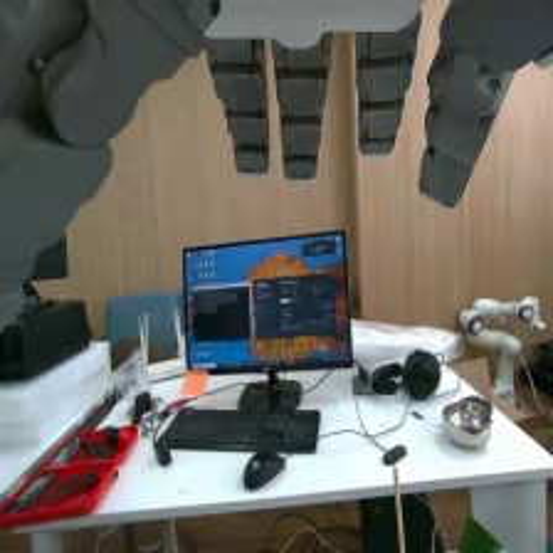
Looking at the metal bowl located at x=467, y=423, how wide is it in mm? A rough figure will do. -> around 109 mm
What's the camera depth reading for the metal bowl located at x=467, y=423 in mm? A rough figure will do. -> around 803 mm
